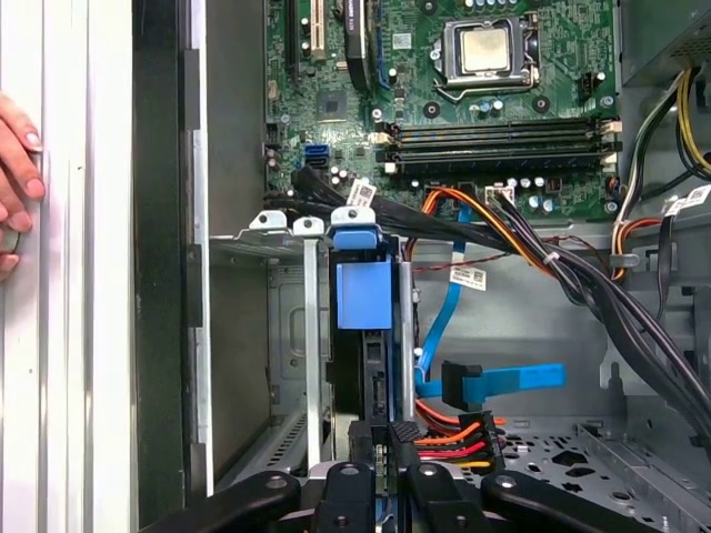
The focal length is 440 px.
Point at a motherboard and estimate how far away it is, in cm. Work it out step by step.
Pixel: (480, 97)
Endpoints: (267, 110), (617, 110)
Apparent size = 617 - 267 = 350 px
Actual size ≈ 24.6 cm
Distance from the camera = focal length * actual size / apparent size = 440 * 24.6 / 350 = 30.9 cm
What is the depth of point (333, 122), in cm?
32.1
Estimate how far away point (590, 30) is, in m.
0.305
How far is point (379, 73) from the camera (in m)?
0.305
